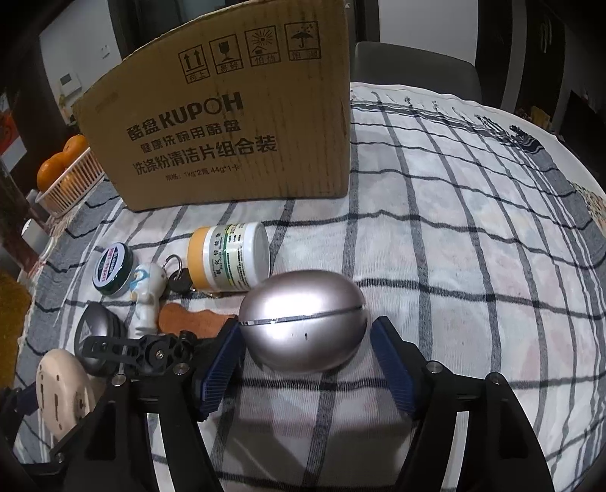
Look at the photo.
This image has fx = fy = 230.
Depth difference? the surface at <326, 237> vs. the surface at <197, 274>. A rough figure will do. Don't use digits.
Four centimetres

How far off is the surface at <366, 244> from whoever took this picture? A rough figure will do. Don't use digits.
Fifteen centimetres

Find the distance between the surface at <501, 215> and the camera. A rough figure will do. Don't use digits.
Fifteen centimetres

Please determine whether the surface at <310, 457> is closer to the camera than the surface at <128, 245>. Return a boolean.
True

